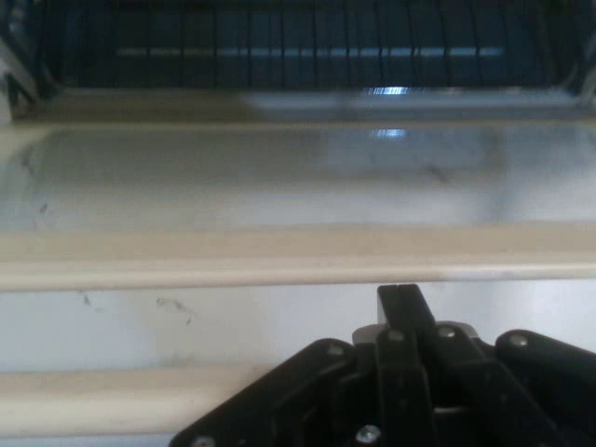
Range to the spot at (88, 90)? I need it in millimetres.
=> That's 419mm.
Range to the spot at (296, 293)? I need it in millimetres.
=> That's 392mm.
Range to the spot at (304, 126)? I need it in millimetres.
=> That's 428mm.
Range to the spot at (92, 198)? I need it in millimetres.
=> That's 401mm.
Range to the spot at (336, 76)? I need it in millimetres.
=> That's 437mm.
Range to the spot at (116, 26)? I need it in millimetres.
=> That's 424mm.
